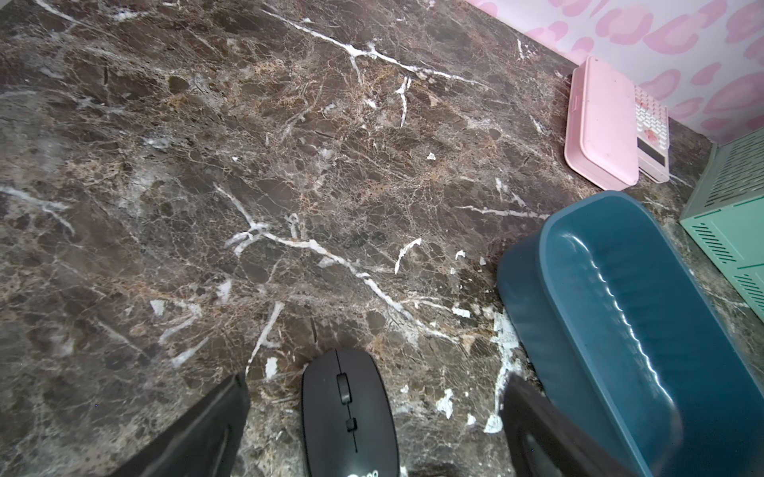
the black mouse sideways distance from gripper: 15 mm to the left
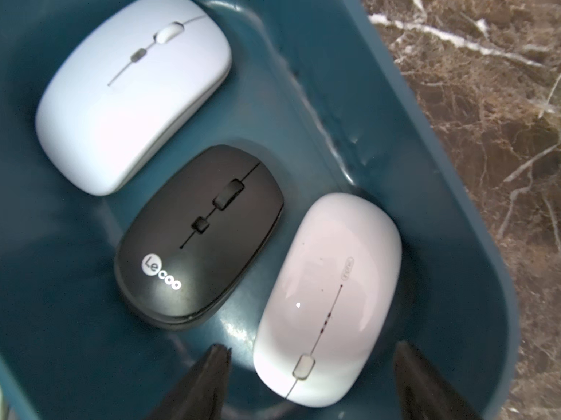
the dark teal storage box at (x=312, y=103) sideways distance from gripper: 1 mm to the right
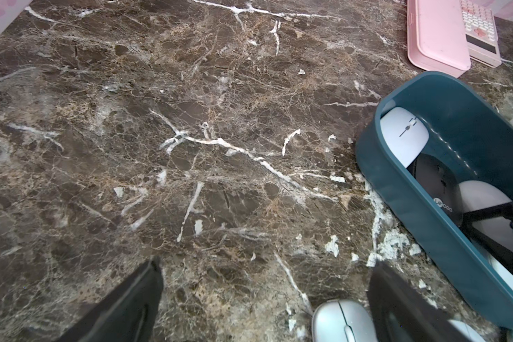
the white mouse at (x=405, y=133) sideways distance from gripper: 170 mm to the right
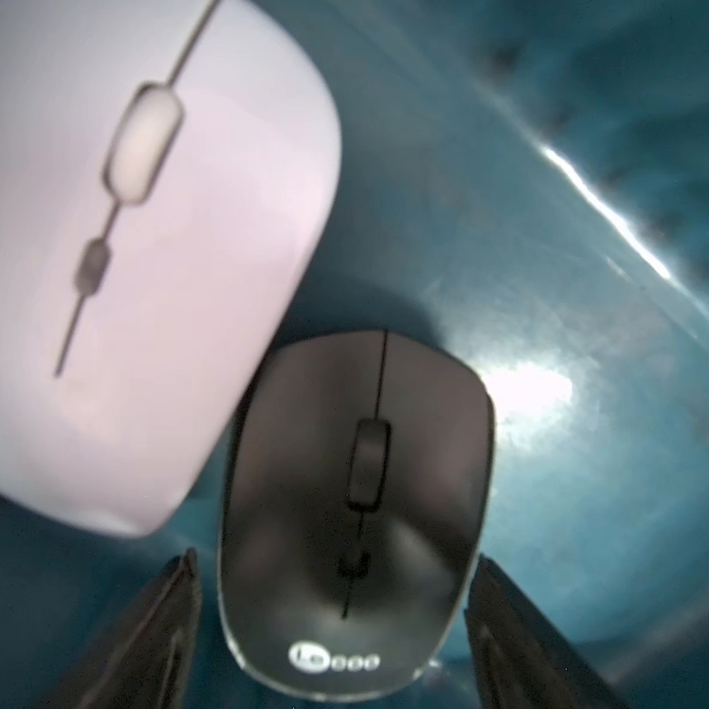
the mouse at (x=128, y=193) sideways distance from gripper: 30 mm to the left
